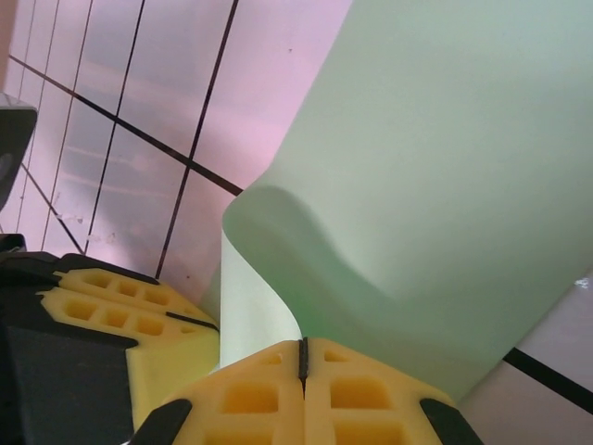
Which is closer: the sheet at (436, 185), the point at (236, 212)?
the sheet at (436, 185)
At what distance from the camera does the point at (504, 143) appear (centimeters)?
~8.6cm
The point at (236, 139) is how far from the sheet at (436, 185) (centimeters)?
~8.8cm
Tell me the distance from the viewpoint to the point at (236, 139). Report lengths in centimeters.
~15.3cm
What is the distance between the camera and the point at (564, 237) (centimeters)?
~7.7cm
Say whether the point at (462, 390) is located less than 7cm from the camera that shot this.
nope
